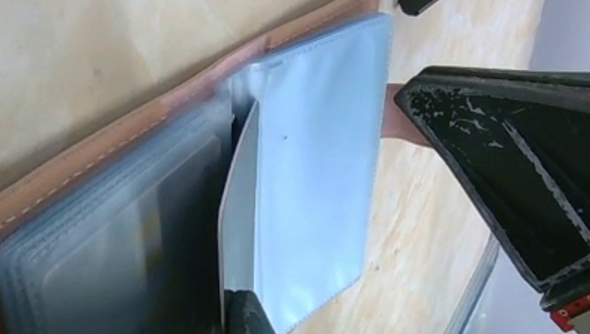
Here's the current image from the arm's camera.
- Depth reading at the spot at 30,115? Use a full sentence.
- The estimated depth of the spot at 30,115 from the camera is 9.9cm.
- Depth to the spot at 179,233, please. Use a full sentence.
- Seen from the camera, the spot at 179,233 lies at a depth of 13.2cm.
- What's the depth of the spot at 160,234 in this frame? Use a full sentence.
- From the look of it, the spot at 160,234 is 12.5cm from the camera.
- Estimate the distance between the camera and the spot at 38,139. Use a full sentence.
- The camera is separated from the spot at 38,139 by 10.1cm.
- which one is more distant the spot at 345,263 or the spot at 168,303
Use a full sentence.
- When the spot at 345,263 and the spot at 168,303 are compared by camera distance, the farther is the spot at 345,263.
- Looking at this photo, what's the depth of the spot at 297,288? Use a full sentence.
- Seen from the camera, the spot at 297,288 lies at a depth of 20.0cm.
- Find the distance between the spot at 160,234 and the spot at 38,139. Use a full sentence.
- Between the spot at 160,234 and the spot at 38,139, the distance is 3.3cm.
